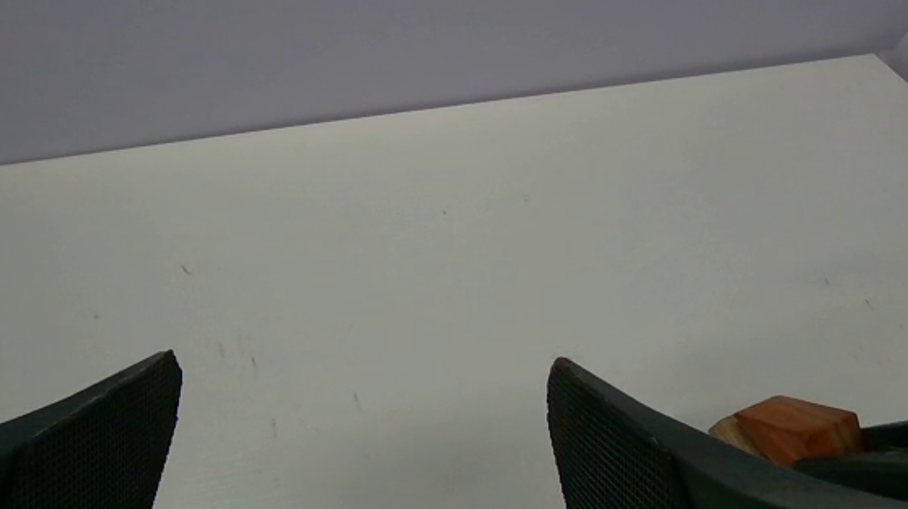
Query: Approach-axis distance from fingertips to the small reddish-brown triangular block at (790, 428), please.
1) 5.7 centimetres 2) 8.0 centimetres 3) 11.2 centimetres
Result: 1)
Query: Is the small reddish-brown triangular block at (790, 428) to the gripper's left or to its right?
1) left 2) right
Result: 2)
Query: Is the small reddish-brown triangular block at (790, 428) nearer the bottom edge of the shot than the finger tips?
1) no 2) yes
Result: 2)
